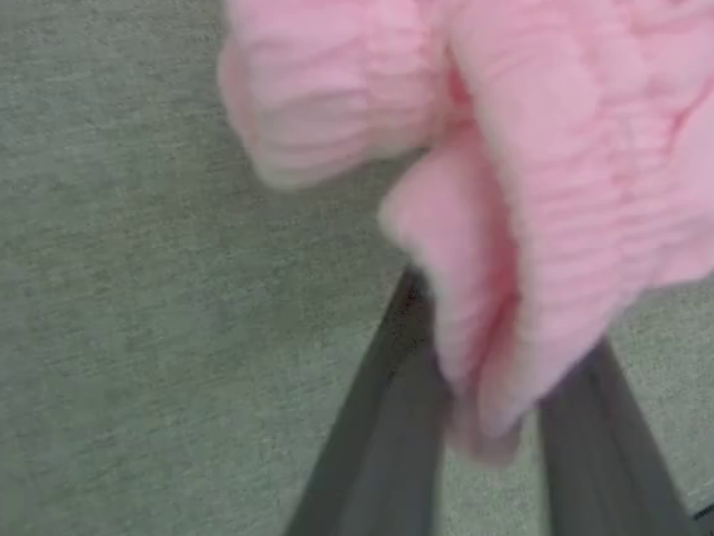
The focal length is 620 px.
### camera to the spot at pixel (86, 375) distance pls
[cm] Answer in JSON.
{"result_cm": 13.5}

### camera to the spot at pixel (50, 322) distance pls
[cm] Answer in JSON.
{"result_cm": 13.3}

### camera to the spot at pixel (321, 212) distance pls
[cm] Answer in JSON.
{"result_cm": 14.3}

### camera to the spot at pixel (58, 220) distance pls
[cm] Answer in JSON.
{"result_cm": 13.2}

### camera to the spot at pixel (69, 501) distance pls
[cm] Answer in JSON.
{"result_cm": 13.7}

